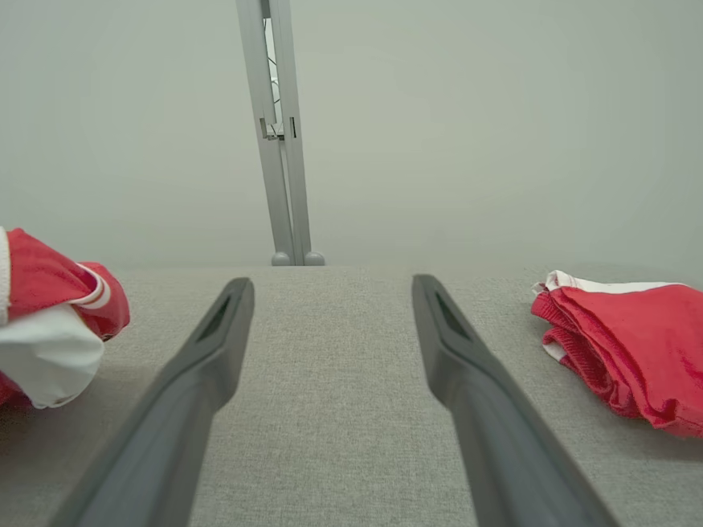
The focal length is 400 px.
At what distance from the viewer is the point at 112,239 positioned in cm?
80.8

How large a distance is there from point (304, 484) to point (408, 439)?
74 millimetres

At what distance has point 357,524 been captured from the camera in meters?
0.224

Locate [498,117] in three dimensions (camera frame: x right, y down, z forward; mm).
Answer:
(237, -236, 657)

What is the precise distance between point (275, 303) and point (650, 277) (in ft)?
1.371

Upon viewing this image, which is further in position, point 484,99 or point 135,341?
point 484,99

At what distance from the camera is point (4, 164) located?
73.4 centimetres

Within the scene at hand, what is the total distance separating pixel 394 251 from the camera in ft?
2.579

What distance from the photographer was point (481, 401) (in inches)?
2.95

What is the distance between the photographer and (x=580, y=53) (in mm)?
607

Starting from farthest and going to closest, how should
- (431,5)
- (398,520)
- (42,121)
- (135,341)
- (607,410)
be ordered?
(42,121) > (431,5) > (135,341) > (607,410) > (398,520)

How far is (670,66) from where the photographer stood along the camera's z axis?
609 mm

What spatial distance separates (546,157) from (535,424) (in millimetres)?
713

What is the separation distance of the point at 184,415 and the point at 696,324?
0.374 metres

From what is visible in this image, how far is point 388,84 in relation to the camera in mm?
641

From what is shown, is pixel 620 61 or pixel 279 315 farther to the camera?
pixel 620 61

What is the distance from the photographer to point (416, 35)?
60.4 cm

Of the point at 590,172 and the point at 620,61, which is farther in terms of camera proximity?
the point at 590,172

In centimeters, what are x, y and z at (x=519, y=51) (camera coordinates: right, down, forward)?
(25.3, -32.0, 60.8)

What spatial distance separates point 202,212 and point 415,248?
1.393 ft

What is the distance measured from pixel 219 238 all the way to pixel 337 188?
26.6 centimetres

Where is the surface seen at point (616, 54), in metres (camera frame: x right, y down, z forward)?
(0.394, -0.312, 0.605)

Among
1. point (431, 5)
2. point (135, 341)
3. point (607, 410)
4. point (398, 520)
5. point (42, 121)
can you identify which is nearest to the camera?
point (398, 520)
